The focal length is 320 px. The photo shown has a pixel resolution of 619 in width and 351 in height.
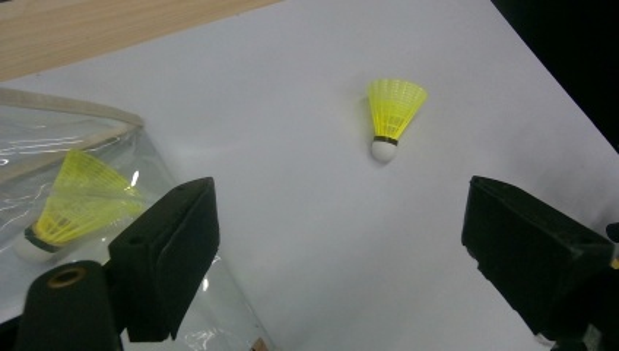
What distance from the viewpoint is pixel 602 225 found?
417 mm

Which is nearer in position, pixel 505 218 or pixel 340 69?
pixel 505 218

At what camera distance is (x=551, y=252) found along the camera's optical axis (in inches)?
2.55

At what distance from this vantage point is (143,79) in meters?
0.303

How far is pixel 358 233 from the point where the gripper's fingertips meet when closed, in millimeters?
215

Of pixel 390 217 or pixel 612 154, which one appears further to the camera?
pixel 612 154

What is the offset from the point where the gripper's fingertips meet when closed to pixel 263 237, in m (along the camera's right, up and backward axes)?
(-0.052, -0.051, -0.177)

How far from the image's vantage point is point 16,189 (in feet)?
0.799

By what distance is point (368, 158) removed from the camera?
34.8 cm

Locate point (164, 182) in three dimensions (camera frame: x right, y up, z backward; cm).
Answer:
(-12.7, -0.6, -27.8)

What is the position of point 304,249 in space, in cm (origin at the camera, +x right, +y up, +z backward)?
(-0.4, -7.0, -29.7)

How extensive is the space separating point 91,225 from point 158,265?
213 mm

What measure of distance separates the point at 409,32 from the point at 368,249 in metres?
0.301

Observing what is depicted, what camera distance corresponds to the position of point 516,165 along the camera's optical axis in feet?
1.340

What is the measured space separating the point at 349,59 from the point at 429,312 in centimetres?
29.5

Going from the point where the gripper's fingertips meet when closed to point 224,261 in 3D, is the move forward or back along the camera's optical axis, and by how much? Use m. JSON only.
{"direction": "forward", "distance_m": 0.161}

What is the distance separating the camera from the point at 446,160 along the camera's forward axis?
14.90 inches

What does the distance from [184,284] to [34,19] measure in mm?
380

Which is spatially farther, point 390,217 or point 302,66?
point 302,66

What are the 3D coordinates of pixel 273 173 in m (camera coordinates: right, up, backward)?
(-0.034, 0.002, -0.311)

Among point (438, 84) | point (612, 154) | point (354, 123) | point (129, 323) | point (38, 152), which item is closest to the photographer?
point (129, 323)

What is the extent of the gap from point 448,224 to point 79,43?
0.423 metres

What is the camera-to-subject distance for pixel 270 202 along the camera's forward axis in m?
0.301

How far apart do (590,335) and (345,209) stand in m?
0.258

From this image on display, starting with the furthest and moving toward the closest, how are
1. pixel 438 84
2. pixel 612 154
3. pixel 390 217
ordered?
1. pixel 612 154
2. pixel 438 84
3. pixel 390 217

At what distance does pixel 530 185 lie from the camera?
0.405 metres

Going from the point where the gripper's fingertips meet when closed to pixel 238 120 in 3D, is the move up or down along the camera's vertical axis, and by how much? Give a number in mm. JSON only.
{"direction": "up", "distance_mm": 61}
